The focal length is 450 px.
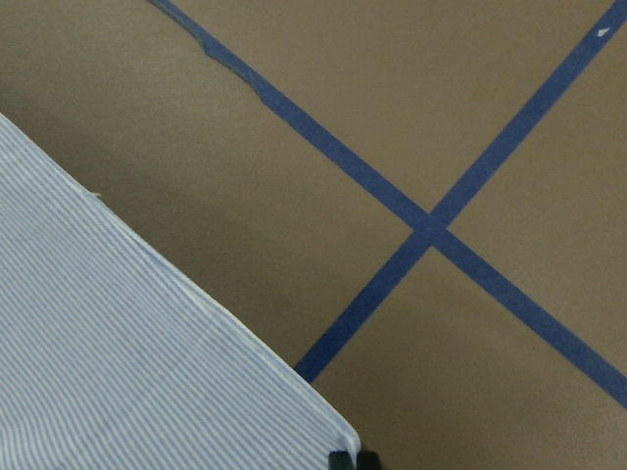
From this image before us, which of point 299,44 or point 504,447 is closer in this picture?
point 504,447

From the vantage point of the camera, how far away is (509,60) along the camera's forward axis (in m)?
0.217

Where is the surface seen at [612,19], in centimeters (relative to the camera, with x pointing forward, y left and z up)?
(21.6, -14.3, 10.3)

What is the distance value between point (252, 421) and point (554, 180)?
168mm

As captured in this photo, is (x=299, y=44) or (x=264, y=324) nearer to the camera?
(x=264, y=324)

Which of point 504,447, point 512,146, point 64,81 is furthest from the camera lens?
point 64,81

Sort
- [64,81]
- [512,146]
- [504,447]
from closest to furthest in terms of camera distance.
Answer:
[504,447] < [512,146] < [64,81]

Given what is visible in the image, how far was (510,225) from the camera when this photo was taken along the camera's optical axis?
0.201m

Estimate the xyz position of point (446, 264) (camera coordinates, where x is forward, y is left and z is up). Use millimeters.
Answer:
(200, -58, -14)

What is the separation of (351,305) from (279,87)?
111 mm

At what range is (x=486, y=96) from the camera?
214 mm

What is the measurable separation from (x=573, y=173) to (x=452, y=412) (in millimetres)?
119

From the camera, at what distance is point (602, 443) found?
0.596ft

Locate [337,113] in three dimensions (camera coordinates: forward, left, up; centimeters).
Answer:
(21.8, -1.1, 5.8)

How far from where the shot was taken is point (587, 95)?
21.0 cm

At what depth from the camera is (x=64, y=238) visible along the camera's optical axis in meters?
0.206

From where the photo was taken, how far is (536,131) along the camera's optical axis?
0.685 feet

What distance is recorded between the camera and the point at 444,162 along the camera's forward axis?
209 millimetres

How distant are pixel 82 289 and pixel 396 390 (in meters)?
0.144

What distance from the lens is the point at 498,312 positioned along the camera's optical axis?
0.195m

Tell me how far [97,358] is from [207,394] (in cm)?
5.2

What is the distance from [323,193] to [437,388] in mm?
99
